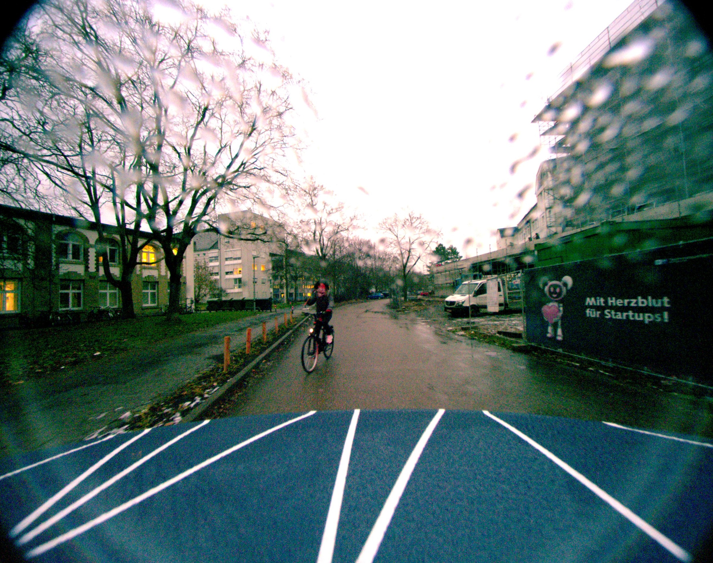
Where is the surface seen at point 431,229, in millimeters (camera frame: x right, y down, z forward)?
(7972, -5910, 27282)

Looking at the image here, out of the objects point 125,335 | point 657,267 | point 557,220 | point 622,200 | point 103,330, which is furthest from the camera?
point 557,220

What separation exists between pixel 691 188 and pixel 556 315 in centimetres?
2249

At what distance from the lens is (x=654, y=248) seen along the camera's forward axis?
4993mm

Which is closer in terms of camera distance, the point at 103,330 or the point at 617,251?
the point at 617,251

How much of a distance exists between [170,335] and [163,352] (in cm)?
344

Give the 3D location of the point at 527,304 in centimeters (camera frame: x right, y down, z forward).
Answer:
(408, 48, 601)

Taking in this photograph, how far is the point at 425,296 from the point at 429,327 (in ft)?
132

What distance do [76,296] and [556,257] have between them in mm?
29132

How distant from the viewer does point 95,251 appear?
1961cm

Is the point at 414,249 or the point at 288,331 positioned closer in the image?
the point at 288,331

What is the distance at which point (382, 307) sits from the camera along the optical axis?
2674cm

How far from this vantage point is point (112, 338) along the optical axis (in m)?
9.68

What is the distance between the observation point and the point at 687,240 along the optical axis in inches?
194

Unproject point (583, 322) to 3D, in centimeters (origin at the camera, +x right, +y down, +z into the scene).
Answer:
(415, 70, 461)

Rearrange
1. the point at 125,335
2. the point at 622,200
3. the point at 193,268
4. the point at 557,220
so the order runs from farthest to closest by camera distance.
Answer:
the point at 557,220
the point at 193,268
the point at 622,200
the point at 125,335

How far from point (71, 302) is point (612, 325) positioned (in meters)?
32.3

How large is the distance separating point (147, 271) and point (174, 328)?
51.4ft

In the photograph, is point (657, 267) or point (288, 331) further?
point (288, 331)

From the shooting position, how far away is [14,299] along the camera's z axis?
17.5 metres

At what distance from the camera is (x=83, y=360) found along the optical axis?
6.34 metres

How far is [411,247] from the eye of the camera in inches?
1140

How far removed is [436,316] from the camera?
55.5 feet
